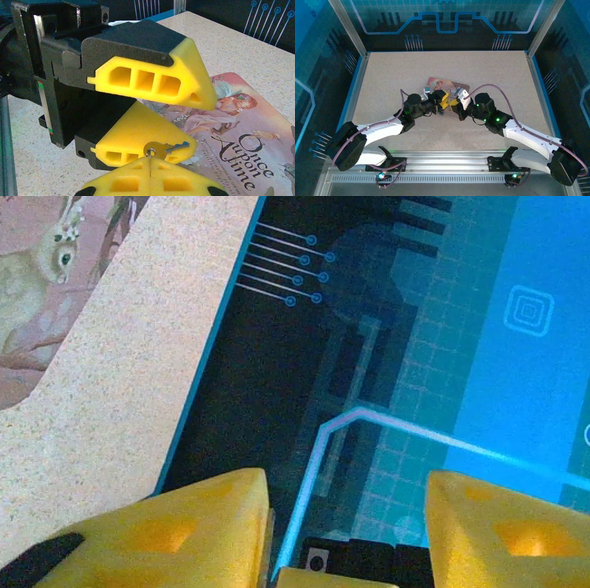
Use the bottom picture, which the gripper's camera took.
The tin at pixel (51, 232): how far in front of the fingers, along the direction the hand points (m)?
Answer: To be level with the tin at pixel (51, 232), the gripper must still advance 0.082 metres.
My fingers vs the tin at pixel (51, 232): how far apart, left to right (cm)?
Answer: The left/right gap between the gripper fingers and the tin at pixel (51, 232) measures 10.4 centimetres left.
